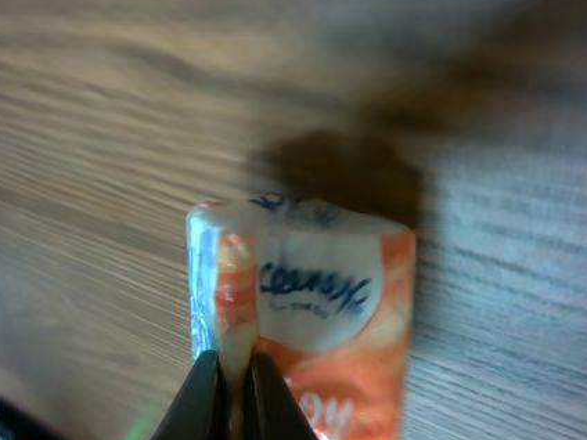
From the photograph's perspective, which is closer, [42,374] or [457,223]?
[457,223]

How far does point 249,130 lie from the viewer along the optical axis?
0.116 metres

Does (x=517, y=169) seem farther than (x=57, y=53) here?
No

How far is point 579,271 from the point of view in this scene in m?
0.102

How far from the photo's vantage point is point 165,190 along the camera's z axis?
0.140 metres

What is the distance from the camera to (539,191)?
3.80 inches

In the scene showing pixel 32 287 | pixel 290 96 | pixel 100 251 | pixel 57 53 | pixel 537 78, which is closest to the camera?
pixel 537 78

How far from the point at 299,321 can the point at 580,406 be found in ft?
0.260

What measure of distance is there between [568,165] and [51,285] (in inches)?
8.39

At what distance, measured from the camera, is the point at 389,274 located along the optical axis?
0.096 m

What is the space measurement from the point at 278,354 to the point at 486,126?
61 millimetres

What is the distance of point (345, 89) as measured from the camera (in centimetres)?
10.0

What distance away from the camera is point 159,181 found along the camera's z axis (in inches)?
5.50

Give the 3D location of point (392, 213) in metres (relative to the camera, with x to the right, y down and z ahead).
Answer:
(0.023, -0.002, 0.112)

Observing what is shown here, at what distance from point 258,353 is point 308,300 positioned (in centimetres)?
1.5

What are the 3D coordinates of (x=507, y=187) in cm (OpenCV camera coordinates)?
(4.3, -0.7, 9.9)

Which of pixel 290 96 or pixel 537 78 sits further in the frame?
pixel 290 96

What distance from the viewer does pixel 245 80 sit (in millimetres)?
109

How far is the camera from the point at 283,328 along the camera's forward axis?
91mm

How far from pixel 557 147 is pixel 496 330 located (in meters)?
0.049

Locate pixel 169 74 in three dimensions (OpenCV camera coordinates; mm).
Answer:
(-33, -39, 116)

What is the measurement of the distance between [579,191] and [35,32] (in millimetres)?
147

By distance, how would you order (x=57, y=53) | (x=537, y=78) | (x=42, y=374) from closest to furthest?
(x=537, y=78)
(x=57, y=53)
(x=42, y=374)
